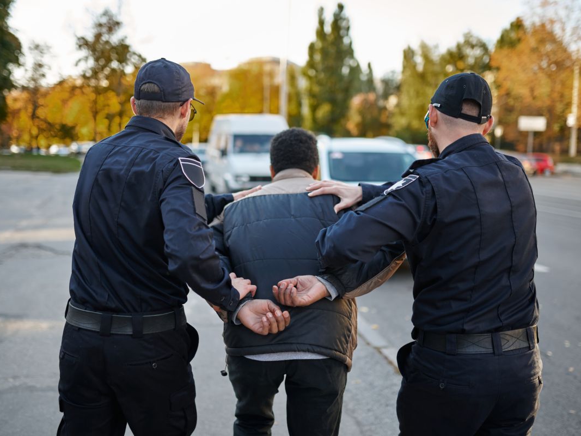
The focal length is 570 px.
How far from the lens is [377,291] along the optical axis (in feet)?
26.1

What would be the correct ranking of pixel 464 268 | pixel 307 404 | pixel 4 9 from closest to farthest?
pixel 464 268 → pixel 307 404 → pixel 4 9

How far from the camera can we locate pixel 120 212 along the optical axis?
240cm

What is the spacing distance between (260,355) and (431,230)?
99 cm

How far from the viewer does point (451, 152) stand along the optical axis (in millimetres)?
2395

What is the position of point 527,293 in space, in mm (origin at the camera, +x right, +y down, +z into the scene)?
(986, 314, 2376)

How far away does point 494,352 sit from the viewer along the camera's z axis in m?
2.25

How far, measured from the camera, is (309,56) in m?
61.2

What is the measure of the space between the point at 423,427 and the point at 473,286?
0.61 metres

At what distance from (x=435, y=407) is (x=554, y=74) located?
49884mm

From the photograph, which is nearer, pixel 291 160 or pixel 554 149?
pixel 291 160

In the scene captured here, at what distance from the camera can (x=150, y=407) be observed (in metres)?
2.45

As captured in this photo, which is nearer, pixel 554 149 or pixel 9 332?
pixel 9 332

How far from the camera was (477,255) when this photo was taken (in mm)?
2248

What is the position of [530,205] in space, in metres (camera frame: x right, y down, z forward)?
(0.99, -0.05, 2.36)

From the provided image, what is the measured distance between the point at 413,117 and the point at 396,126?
337 centimetres

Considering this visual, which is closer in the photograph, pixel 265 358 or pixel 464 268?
pixel 464 268

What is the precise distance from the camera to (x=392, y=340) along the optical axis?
229 inches

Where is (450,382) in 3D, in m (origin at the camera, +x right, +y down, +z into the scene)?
(0.63, 0.65, 2.25)

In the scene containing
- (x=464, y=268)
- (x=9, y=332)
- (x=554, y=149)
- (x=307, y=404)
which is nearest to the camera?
(x=464, y=268)

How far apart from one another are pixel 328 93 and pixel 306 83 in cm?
326

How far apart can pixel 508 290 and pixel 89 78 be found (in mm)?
41556

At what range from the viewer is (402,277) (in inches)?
347
